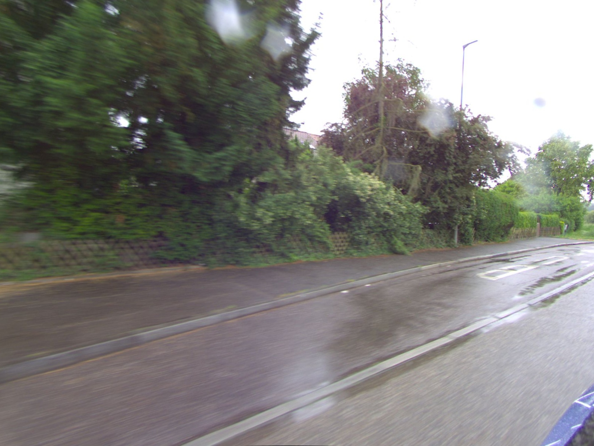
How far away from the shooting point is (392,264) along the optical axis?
375 inches

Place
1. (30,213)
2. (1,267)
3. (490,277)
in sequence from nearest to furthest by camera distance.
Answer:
(1,267) < (30,213) < (490,277)

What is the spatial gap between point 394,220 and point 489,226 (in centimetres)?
860

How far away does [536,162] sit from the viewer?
46.2 m

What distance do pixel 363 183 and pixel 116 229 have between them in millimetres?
6582

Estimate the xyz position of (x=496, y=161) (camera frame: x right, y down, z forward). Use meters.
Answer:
(7.10, -2.10, 13.20)

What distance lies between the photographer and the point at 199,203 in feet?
25.9

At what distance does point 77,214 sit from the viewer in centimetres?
650

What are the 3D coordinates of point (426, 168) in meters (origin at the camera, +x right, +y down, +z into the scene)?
(5.05, -2.06, 14.47)

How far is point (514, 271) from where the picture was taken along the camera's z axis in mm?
10113

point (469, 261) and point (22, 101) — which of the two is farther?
point (469, 261)

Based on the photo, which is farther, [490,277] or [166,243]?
[490,277]

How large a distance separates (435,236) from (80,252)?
12399 mm

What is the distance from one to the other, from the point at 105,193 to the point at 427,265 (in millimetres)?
7882

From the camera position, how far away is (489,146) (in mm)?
13577

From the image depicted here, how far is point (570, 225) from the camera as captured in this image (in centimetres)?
3403

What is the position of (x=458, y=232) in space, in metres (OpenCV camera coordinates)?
(7.02, 0.39, 16.16)

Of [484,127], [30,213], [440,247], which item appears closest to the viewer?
[30,213]

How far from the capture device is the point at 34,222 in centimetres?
630

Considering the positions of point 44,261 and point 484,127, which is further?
point 484,127

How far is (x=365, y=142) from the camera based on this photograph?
51.5 feet

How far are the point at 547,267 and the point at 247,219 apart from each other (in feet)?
30.5

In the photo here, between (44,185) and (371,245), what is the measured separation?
863cm
